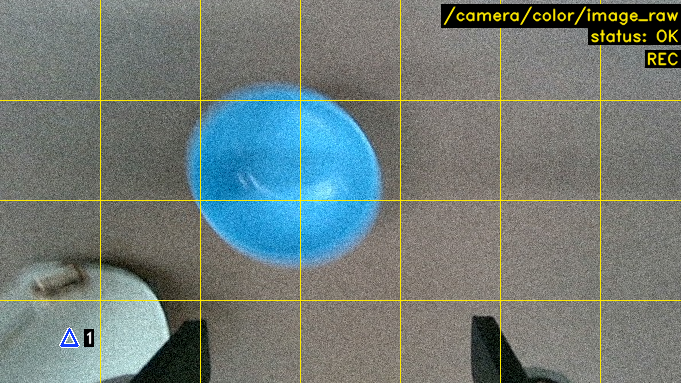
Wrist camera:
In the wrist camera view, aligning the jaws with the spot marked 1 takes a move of 8.2 inches left and 3.2 inches down.
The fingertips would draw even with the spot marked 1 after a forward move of 5.9 inches.
